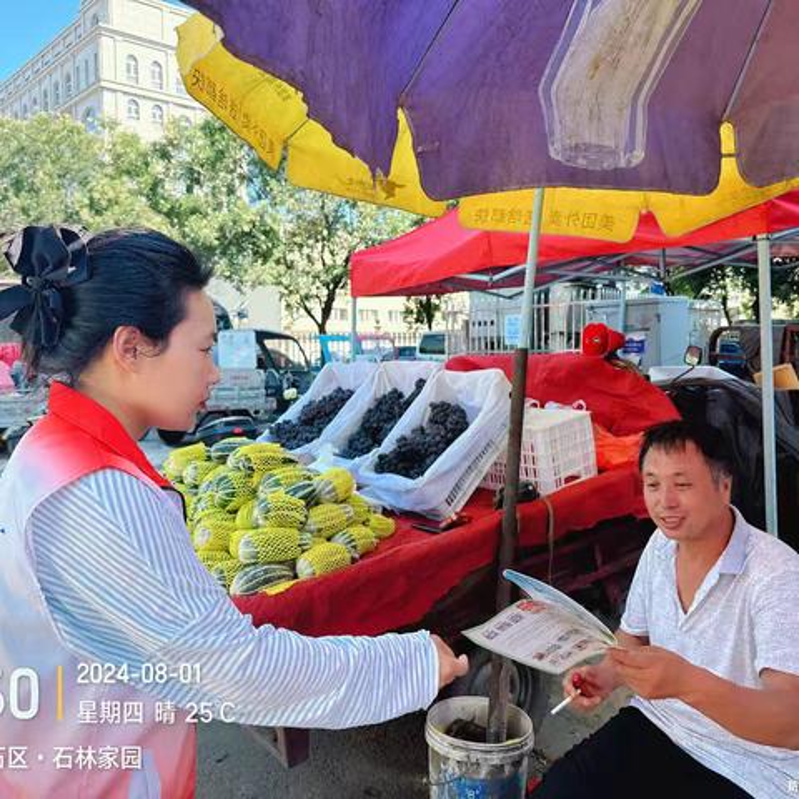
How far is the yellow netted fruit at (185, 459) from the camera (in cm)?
320.9
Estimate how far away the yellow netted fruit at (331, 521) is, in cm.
236.3
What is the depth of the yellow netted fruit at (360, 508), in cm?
256.3
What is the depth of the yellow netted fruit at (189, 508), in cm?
287.7
